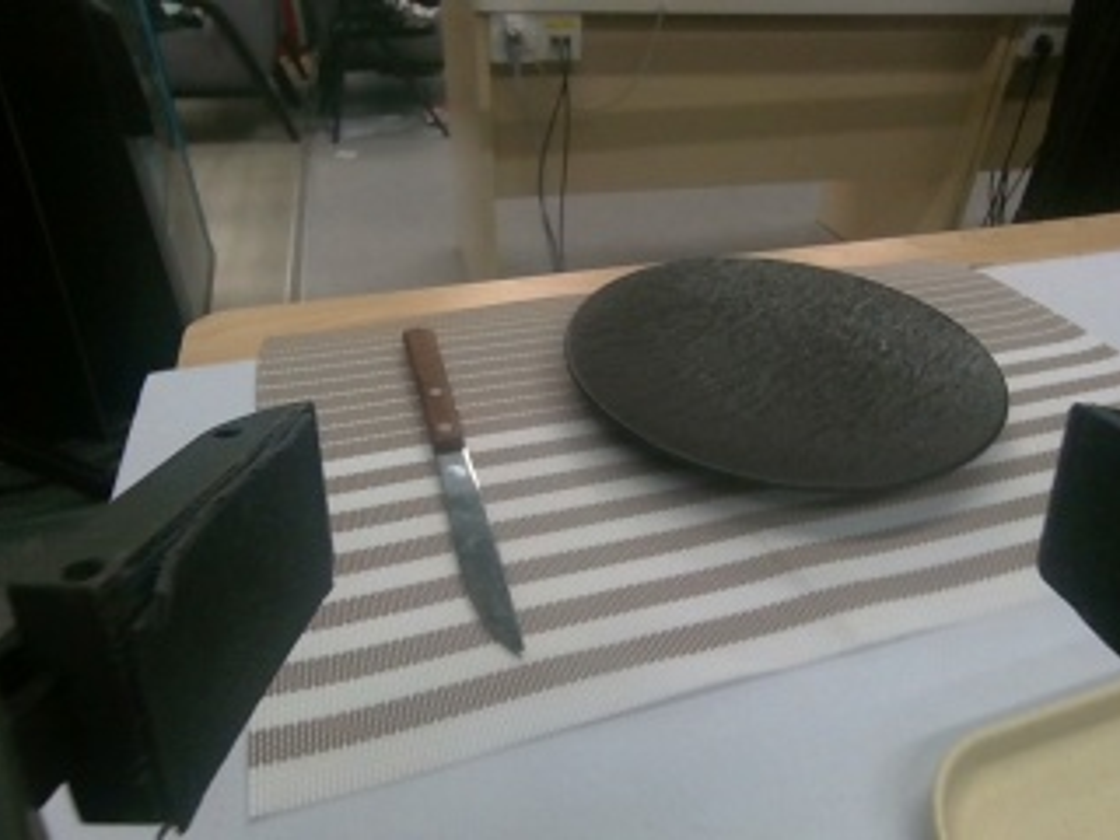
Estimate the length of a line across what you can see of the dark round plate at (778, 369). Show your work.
True size: about 20.2 cm
Edge pixels: (568, 330), (1004, 417)
Size in the image = sqrt((1004 - 568)^2 + (417 - 330)^2) = 445 px
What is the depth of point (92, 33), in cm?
106.3
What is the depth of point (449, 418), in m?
0.33
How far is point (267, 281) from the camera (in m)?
1.87
